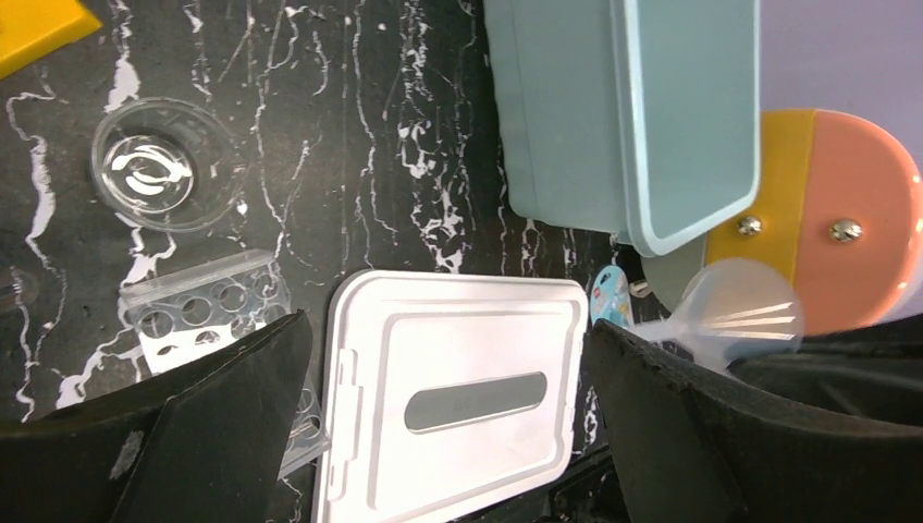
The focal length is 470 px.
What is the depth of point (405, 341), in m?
0.357
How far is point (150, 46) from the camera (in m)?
0.247
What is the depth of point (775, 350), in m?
0.229
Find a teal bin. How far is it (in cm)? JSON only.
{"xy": [626, 76], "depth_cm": 28.8}
